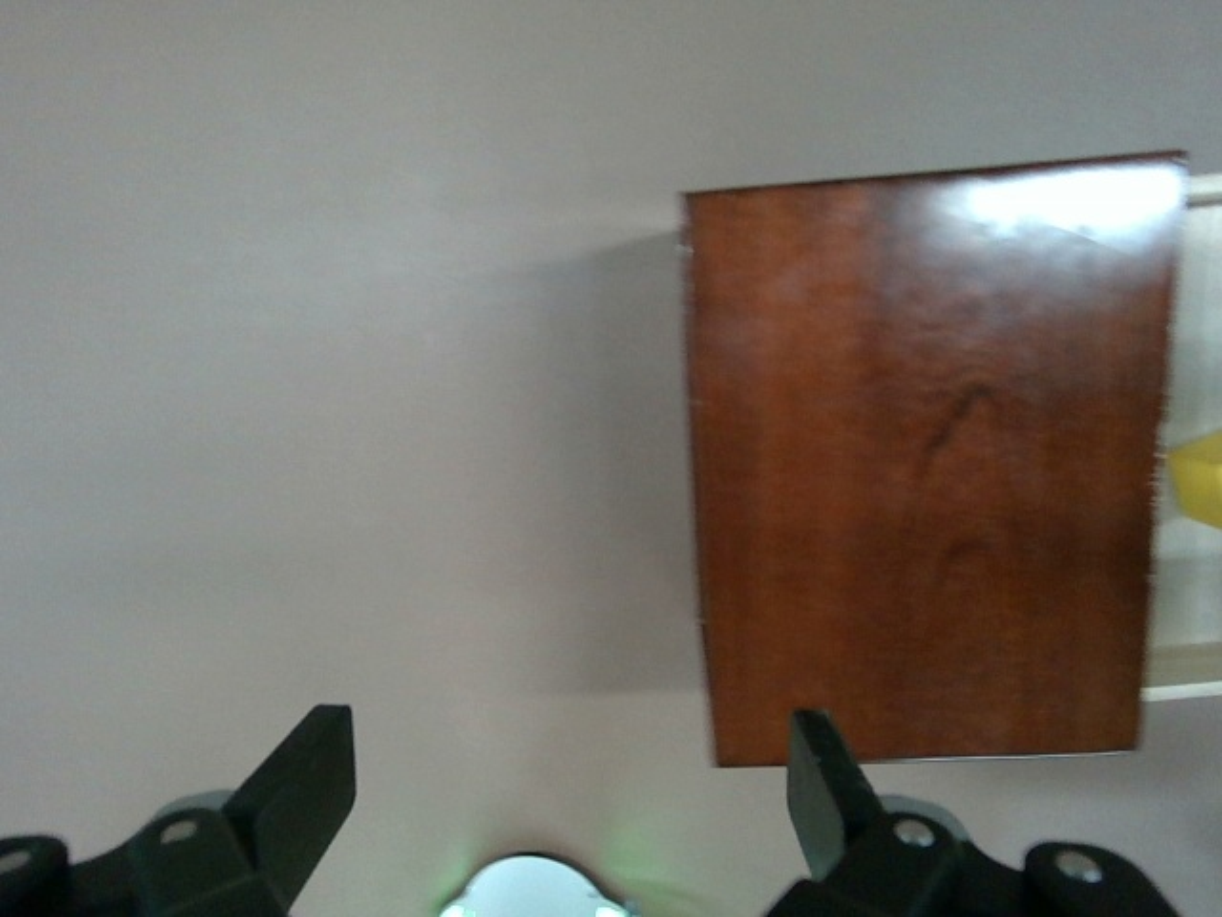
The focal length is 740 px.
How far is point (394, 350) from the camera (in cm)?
63.8
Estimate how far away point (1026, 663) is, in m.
0.434
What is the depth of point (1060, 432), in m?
0.405
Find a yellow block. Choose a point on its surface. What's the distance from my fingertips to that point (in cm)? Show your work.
Where the fingertips would meet: pixel (570, 746), depth ≈ 16.4 cm
Yellow block: pixel (1194, 463), depth ≈ 47.4 cm
Forward = object depth - fingertip depth = 47.4 - 16.4 = 31.0 cm
Right of the fingertips ≈ 38.4 cm
Down from the fingertips ≈ -6.4 cm
Total distance = √(forward² + right² + down²) = √(31.0² + 38.4² + (-6.4)²) = 49.8 cm
